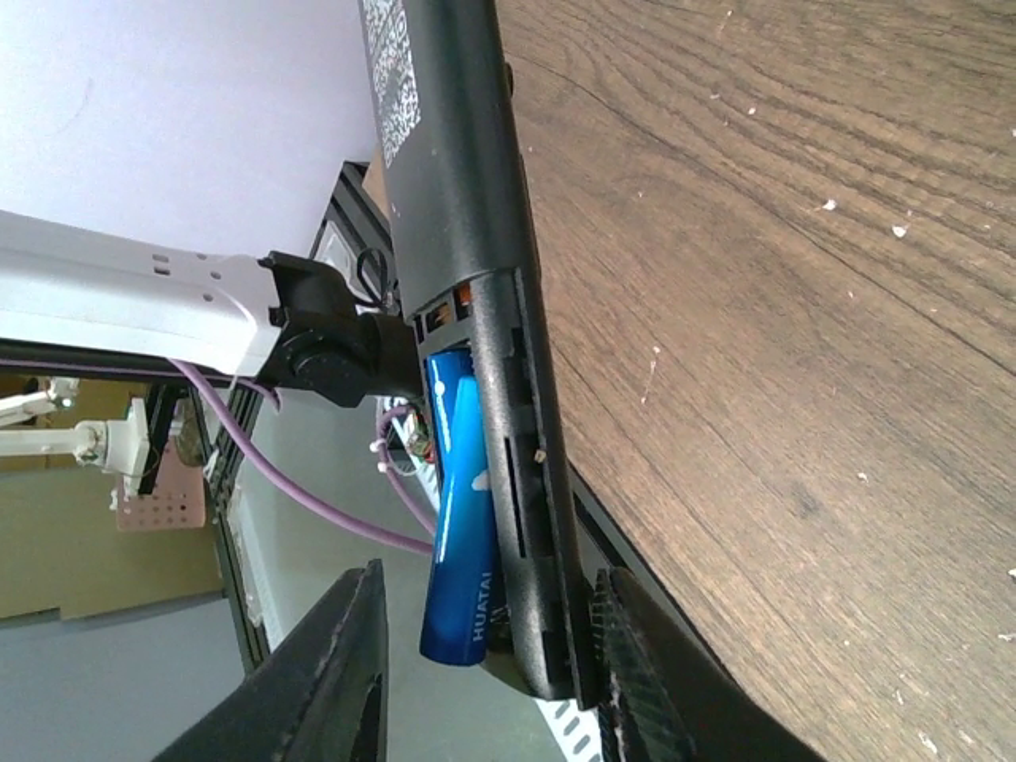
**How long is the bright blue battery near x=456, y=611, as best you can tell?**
Based on the photo, the length of the bright blue battery near x=456, y=611 is estimated at 4.0 cm.

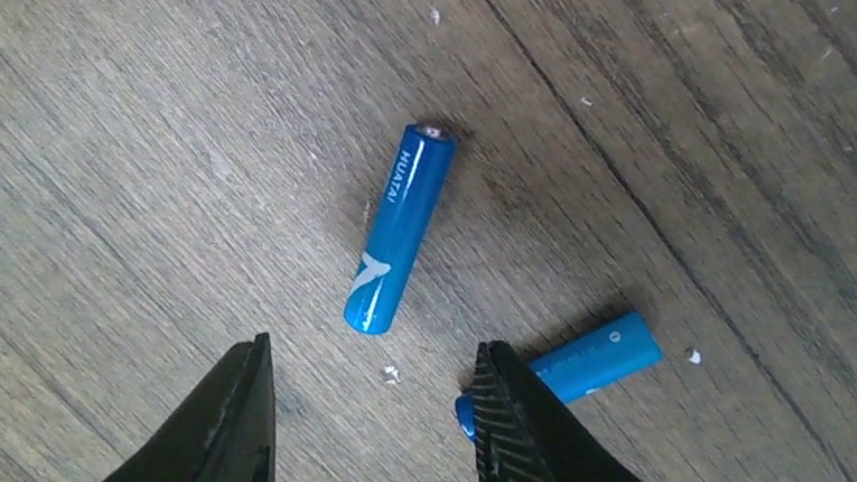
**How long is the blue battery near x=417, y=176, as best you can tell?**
Based on the photo, the length of the blue battery near x=417, y=176 is estimated at 4.4 cm.

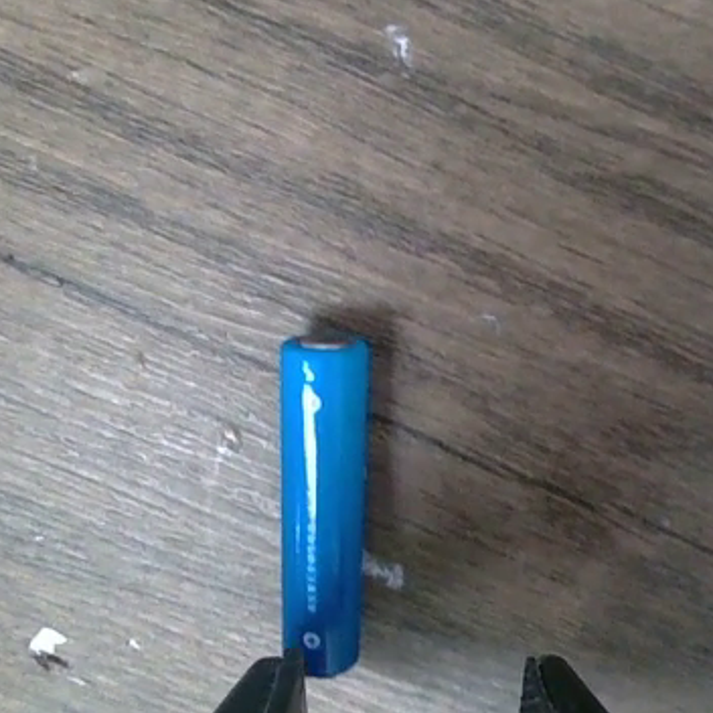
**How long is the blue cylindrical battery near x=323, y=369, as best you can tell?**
Based on the photo, the length of the blue cylindrical battery near x=323, y=369 is estimated at 4.3 cm.

